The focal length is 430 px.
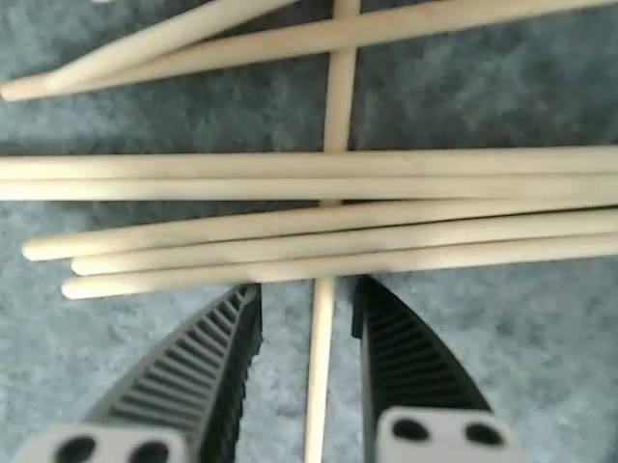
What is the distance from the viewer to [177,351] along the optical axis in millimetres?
95

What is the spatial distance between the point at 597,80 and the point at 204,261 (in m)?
0.106

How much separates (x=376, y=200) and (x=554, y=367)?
7.4cm

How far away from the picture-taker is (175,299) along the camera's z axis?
131mm

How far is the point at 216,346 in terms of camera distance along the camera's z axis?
0.099m

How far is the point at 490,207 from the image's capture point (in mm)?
109

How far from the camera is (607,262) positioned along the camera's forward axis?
0.113m

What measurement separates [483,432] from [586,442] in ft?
0.305

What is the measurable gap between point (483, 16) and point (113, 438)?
0.352ft

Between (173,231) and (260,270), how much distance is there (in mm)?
26

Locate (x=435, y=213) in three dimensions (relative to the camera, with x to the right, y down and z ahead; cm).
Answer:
(3.2, -0.5, 11.1)

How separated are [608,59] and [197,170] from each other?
97 mm

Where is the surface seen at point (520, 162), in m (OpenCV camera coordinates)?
(0.049, -0.016, 0.102)

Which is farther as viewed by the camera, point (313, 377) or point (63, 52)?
point (313, 377)

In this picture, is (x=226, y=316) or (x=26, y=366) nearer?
(x=226, y=316)

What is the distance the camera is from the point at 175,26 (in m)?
0.098

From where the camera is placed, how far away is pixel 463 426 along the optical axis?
0.073m

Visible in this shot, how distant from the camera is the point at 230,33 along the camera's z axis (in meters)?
0.102

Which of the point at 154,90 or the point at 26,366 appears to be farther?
the point at 26,366

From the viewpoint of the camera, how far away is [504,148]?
0.341ft

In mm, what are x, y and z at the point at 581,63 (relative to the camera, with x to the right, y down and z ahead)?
(60, -37, 95)
